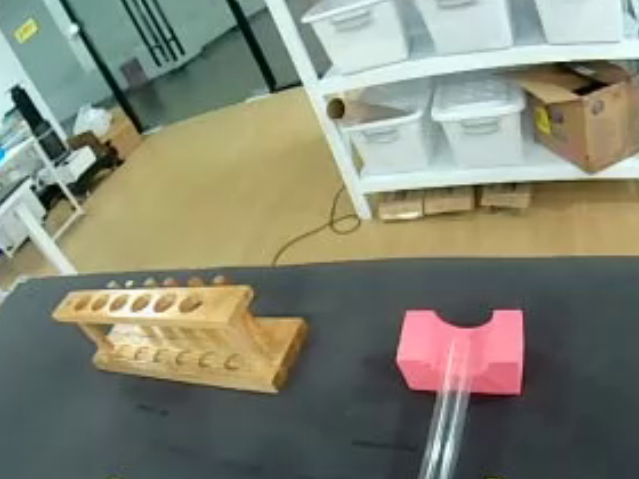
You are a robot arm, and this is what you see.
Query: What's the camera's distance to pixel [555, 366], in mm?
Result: Its depth is about 291 millimeters.
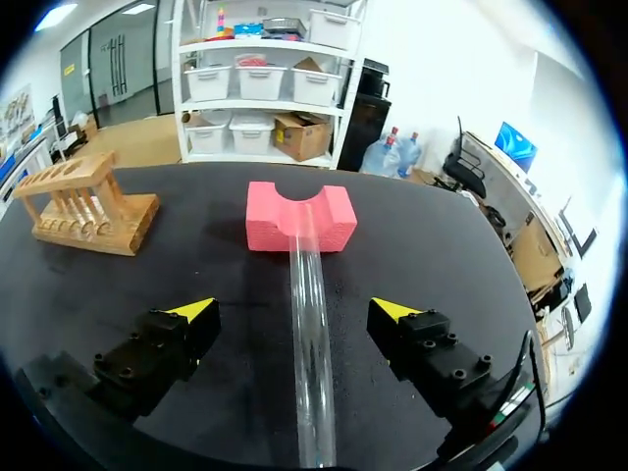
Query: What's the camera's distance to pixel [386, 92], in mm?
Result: Its depth is about 1335 millimeters.
